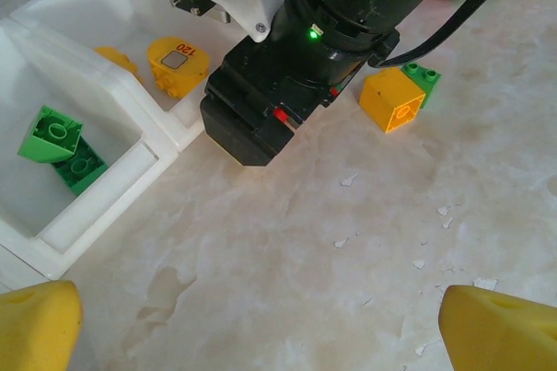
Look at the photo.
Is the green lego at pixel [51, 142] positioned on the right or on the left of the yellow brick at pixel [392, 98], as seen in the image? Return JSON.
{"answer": "left"}
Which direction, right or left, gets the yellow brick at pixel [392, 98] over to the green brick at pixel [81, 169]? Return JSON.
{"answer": "left"}
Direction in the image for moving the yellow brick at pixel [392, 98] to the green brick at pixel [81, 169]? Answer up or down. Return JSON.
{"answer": "down"}
